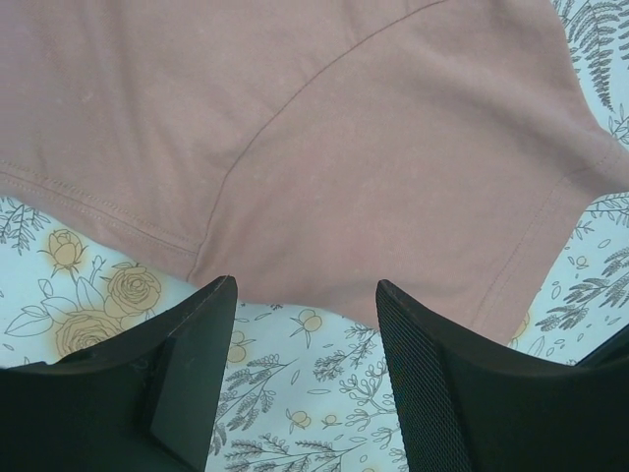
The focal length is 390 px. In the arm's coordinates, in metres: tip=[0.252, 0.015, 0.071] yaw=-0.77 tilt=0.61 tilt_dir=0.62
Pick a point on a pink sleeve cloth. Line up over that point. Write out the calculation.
Pink sleeve cloth: pixel (311, 149)
Going straight down, the gripper lands at: (291, 242)
Gap right in the image: about 0.011 m
Gap up in the image: about 0.048 m
Image right, in the arm's axes = (cos(yaw), sin(yaw)) = (cos(-0.77), sin(-0.77)) = (0.718, -0.696)
Image up, in the arm's axes = (-sin(yaw), cos(yaw)) = (0.696, 0.718)
Move = gap right * image right + gap up * image up = 0.011 * (0.718, -0.696) + 0.048 * (0.696, 0.718) = (0.041, 0.027) m
New position = tip + move = (0.252, 0.015) + (0.041, 0.027) = (0.293, 0.042) m
Length of the move = sqrt(0.041^2 + 0.027^2) = 0.049 m
Lined up before moving (within 0.02 m)? 0.049 >= 0.02, so no
